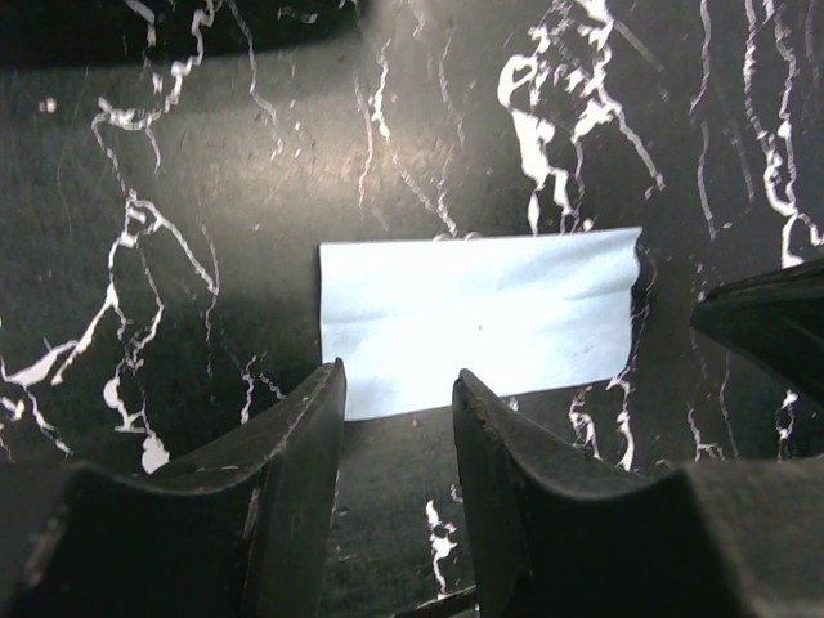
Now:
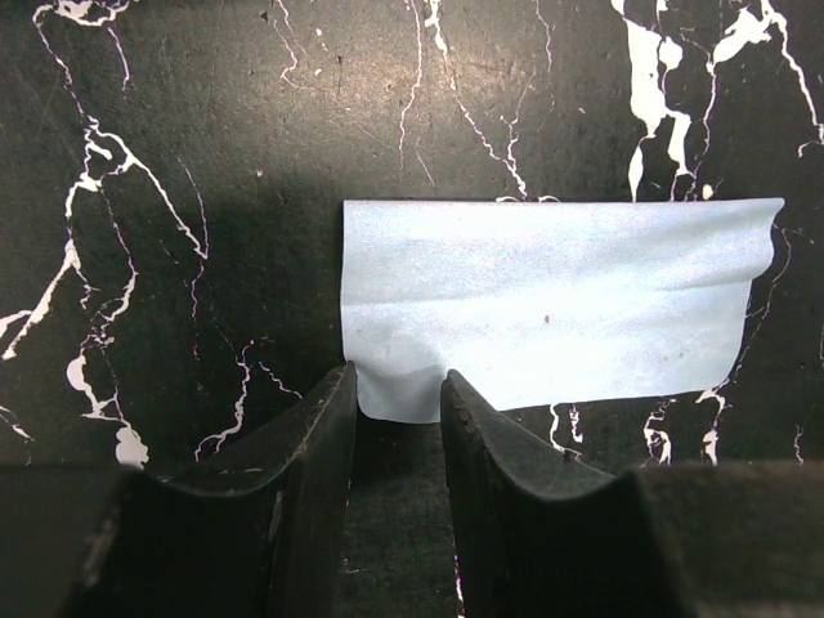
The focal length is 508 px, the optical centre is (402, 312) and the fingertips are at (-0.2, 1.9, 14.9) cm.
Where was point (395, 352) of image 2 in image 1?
[363, 359]
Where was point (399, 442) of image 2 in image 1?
[374, 436]
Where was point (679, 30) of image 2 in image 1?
[548, 115]
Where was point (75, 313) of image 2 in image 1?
[112, 342]
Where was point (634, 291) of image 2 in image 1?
[543, 302]
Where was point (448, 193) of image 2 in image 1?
[398, 235]
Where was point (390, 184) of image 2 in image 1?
[355, 231]
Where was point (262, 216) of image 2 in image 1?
[259, 259]
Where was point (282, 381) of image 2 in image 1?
[279, 389]
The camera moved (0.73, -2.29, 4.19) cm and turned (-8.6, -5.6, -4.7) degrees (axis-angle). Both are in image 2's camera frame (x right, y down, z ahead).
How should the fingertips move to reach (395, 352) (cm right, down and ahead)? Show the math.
In image 1: (363, 359)
Lens distortion: small
Corrected for the turn = (363, 359) rotated by (8.6, 5.6, 4.7) degrees = (412, 281)
Parallax in y = 281 - 352 = -71 px
Pixels from centre = 281 - 312 = -31 px
Depth = (focal length * move down - pixels from centre * move ahead) / parallax = (508 * (-2.29) - (-31) * 4.19) / (-71) = (-1163.32 - (-129.89)) / (-71) = -1033.43 / (-71) = 14.6 cm
Right of the camera = (x - centre x) * depth / focal length = (395 - 402) * 14.6 / 508 = -0.2 cm
Down from the camera = (y - centre y) * depth / focal length = (352 - 312) * 14.6 / 508 = 1.1 cm
From the fingertips = (right, down, depth) - fingertips = (-0.2, 1.1, 14.6) - (-0.2, 1.9, 14.9) = (0.0, -0.8, -0.3) cm
Would the fingertips close on that exact spot? yes
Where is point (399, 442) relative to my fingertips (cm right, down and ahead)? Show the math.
In image 1: (374, 436)
Lens distortion: small
Corrected for the turn = (374, 436) rotated by (8.6, 5.6, 4.7) degrees = (417, 357)
Parallax in y = 357 - 442 = -85 px
Pixels from centre = 357 - 312 = 45 px
Depth = (focal length * move down - pixels from centre * move ahead) / parallax = (508 * (-2.29) - 45 * 4.19) / (-85) = (-1163.32 - 188.55) / (-85) = -1351.87 / (-85) = 15.9 cm
Right of the camera = (x - centre x) * depth / focal length = (399 - 402) * 15.9 / 508 = -0.1 cm
Down from the camera = (y - centre y) * depth / focal length = (442 - 312) * 15.9 / 508 = 4.1 cm
From the fingertips = (right, down, depth) - fingertips = (-0.1, 4.1, 15.9) - (-0.2, 1.9, 14.9) = (0.1, 2.2, 1.0) cm
Would the fingertips close on that exact spot? no
